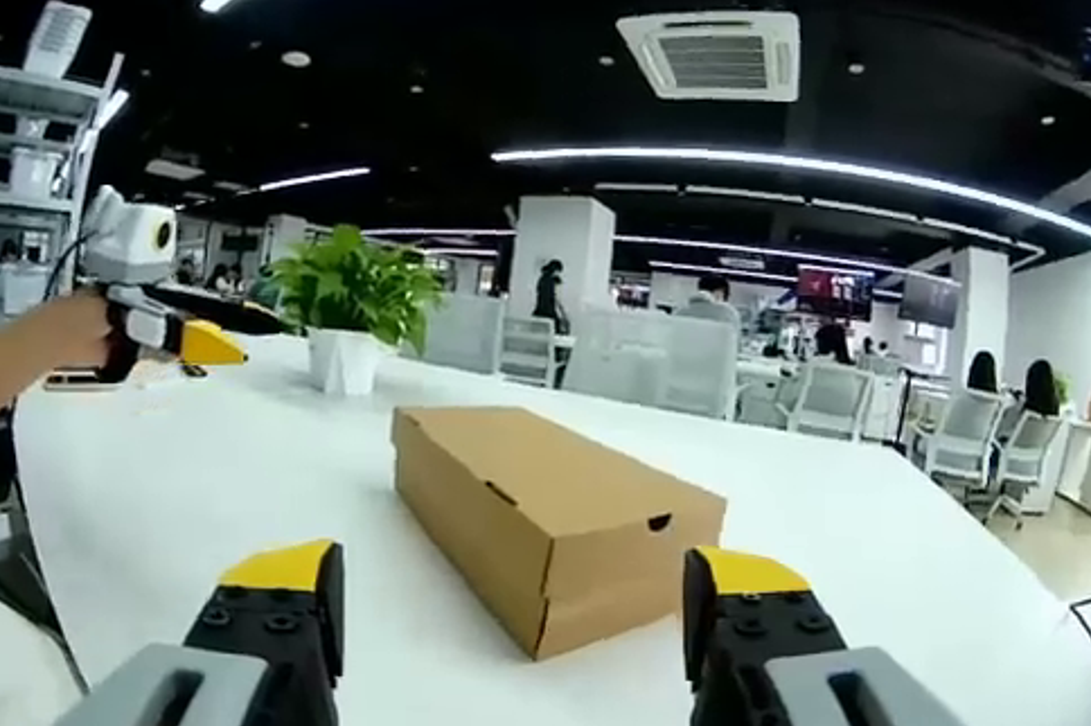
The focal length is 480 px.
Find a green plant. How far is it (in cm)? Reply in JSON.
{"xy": [341, 282], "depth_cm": 83.6}
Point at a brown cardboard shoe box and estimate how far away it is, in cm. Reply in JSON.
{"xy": [566, 533], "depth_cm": 23.5}
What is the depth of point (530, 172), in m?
4.89
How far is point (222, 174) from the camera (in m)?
4.91
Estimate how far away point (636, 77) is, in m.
2.81
